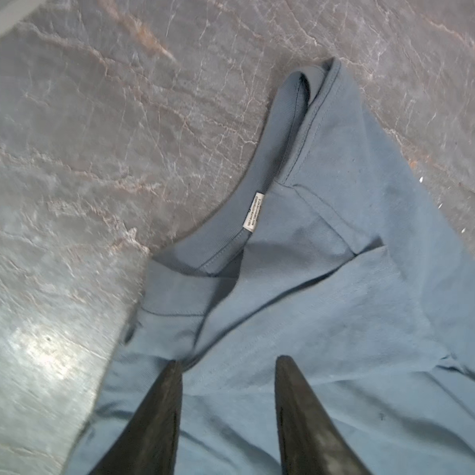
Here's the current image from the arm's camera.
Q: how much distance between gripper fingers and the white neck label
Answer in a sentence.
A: The white neck label is located 12.1 cm from the end effector's fingertips.
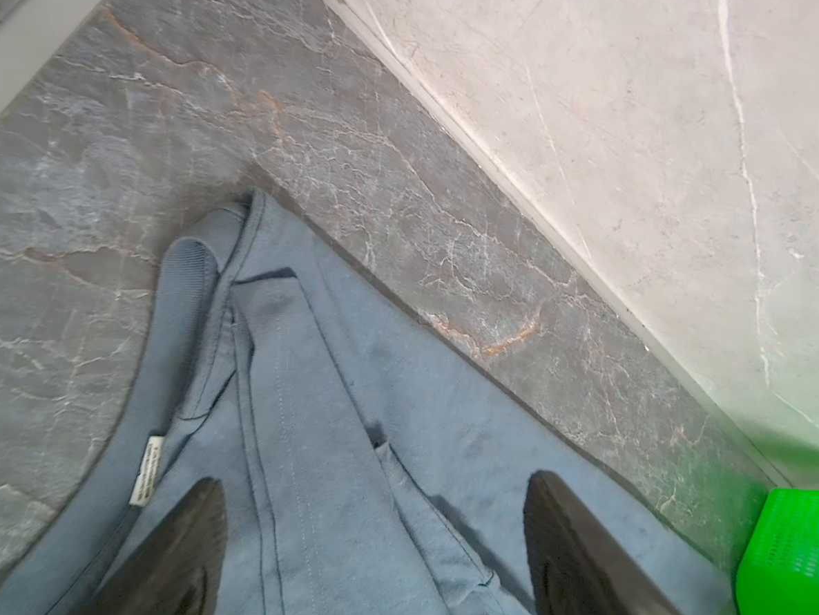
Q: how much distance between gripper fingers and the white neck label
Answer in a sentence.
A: The white neck label is located 15.2 cm from the end effector's fingertips.
